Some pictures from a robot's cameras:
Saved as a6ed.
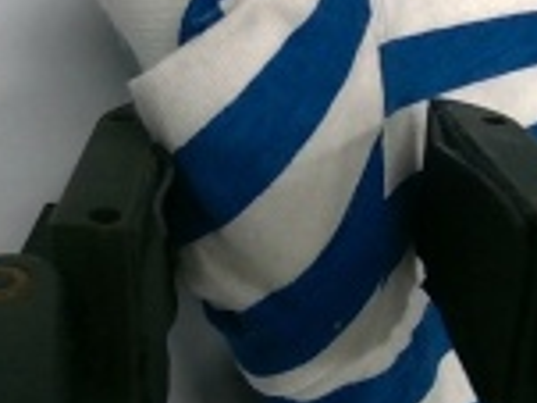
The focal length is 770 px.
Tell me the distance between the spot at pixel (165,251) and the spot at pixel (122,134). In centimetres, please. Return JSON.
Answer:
{"answer_cm": 1.4}
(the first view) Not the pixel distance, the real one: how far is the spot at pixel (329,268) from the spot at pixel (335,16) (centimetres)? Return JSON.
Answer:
{"answer_cm": 2.8}
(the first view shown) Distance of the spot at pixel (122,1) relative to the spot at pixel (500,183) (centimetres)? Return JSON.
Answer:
{"answer_cm": 4.5}
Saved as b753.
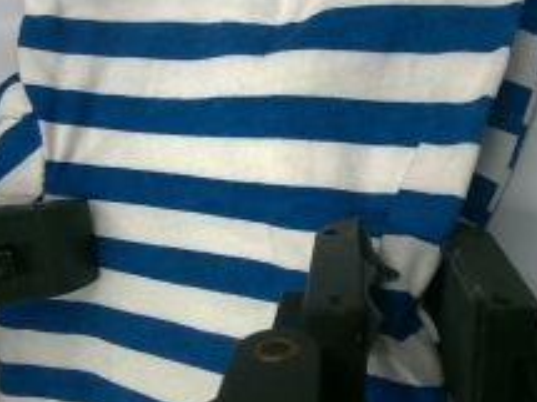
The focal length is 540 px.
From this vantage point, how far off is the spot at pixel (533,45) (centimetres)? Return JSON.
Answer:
{"answer_cm": 9.9}
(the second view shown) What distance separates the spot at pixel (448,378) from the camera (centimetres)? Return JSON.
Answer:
{"answer_cm": 7.4}
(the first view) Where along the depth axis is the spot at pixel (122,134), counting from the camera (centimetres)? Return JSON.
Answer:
{"answer_cm": 8.3}
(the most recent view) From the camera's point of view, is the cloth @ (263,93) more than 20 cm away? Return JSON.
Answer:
{"answer": false}
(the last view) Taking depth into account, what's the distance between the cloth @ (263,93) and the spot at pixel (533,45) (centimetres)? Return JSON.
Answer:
{"answer_cm": 5.2}
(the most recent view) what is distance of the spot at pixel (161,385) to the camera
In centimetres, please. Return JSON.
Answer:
{"answer_cm": 11.8}
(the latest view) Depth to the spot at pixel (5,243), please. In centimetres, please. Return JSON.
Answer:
{"answer_cm": 12.1}
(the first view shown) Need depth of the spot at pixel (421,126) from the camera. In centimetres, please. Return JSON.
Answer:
{"answer_cm": 10.0}
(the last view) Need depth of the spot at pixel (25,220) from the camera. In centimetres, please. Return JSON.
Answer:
{"answer_cm": 12.1}
